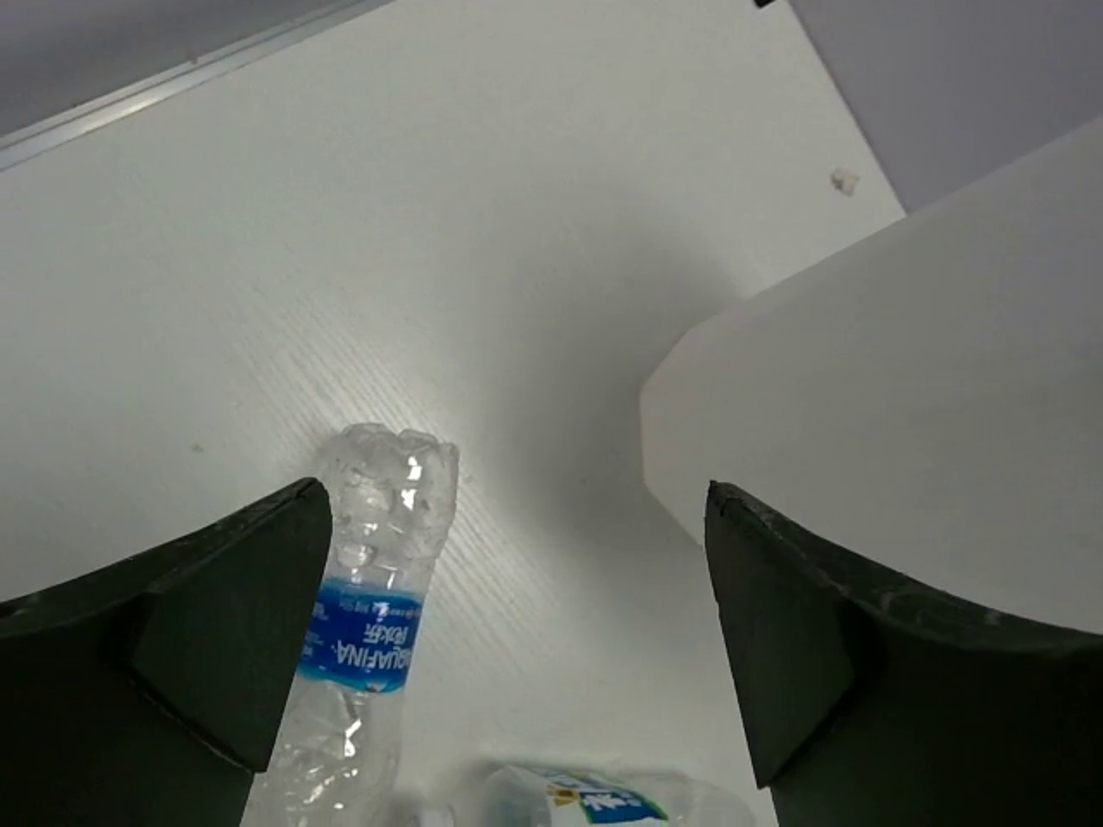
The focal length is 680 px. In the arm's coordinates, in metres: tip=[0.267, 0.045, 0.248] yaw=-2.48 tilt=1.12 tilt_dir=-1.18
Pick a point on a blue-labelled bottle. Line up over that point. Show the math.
Blue-labelled bottle: at (362, 622)
Where the gripper would land: (316, 516)
Gap right in the picture ≈ 0.012 m
Gap up in the picture ≈ -0.048 m
Picture right, in the arm's axes = (cos(yaw), sin(yaw)) = (cos(-2.48), sin(-2.48)) = (-0.789, -0.614)
Picture up, in the arm's axes = (-sin(yaw), cos(yaw)) = (0.614, -0.789)
Move = gap right × picture right + gap up × picture up = 0.012 × (-0.789, -0.614) + (-0.048) × (0.614, -0.789) = (-0.039, 0.031) m
Goal = tip + move = (0.267, 0.045) + (-0.039, 0.031) = (0.228, 0.076) m
Length of the move = √((-0.039)² + 0.031²) = 0.050 m
Lined up before the move (within 0.02 m)? 0.050 ≥ 0.02, so no
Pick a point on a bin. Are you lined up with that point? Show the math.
Bin: at (898, 397)
Where the gripper would land: (316, 516)
Gap right in the picture ≈ 0.162 m
Gap up in the picture ≈ 0.041 m
Picture right, in the arm's axes = (cos(yaw), sin(yaw)) = (cos(-2.48), sin(-2.48)) = (-0.789, -0.614)
Picture up, in the arm's axes = (-sin(yaw), cos(yaw)) = (0.614, -0.789)
Move = gap right × picture right + gap up × picture up = 0.162 × (-0.789, -0.614) + 0.041 × (0.614, -0.789) = (-0.103, -0.132) m
Goal = tip + move = (0.267, 0.045) + (-0.103, -0.132) = (0.164, -0.087) m
Length of the move = √((-0.103)² + (-0.132)²) = 0.167 m
Lined up (within 0.02 m)? 0.167 ≥ 0.02, so no
